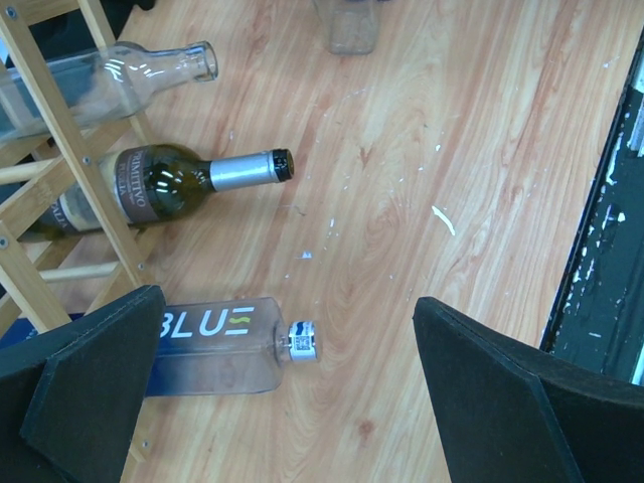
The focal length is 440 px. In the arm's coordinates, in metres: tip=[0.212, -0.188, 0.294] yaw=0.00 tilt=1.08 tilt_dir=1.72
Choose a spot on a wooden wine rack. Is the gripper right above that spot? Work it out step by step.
Wooden wine rack: at (1, 19)
Spot straight below the gripper: (372, 318)
Offset right in the picture ≈ -0.202 m
Offset up in the picture ≈ 0.178 m
Picture right, in the arm's axes = (cos(yaw), sin(yaw)) = (cos(0.00), sin(0.00)) = (1.000, 0.000)
Picture up, in the arm's axes = (-sin(yaw), cos(yaw)) = (0.000, 1.000)
Move = offset right · picture right + offset up · picture up = -0.202 · (1.000, 0.000) + 0.178 · (0.000, 1.000) = (-0.202, 0.178) m
Goal = tip + move = (0.212, -0.188) + (-0.202, 0.178) = (0.010, -0.010) m
Distance to move = √((-0.202)² + 0.178²) = 0.269 m
Lined up (within 0.02 m)? 0.269 ≥ 0.02, so no
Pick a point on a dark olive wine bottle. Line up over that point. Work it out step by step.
Dark olive wine bottle: at (161, 180)
Spot straight below the gripper: (372, 318)
Offset right in the picture ≈ -0.166 m
Offset up in the picture ≈ 0.113 m
Picture right, in the arm's axes = (cos(yaw), sin(yaw)) = (cos(0.00), sin(0.00)) = (1.000, 0.000)
Picture up, in the arm's axes = (-sin(yaw), cos(yaw)) = (0.000, 1.000)
Move = offset right · picture right + offset up · picture up = -0.166 · (1.000, 0.000) + 0.113 · (0.000, 1.000) = (-0.166, 0.113) m
Goal = tip + move = (0.212, -0.188) + (-0.166, 0.113) = (0.046, -0.075) m
Distance to move = √((-0.166)² + 0.113²) = 0.201 m
Lined up before the move (within 0.02 m)? 0.201 ≥ 0.02, so no
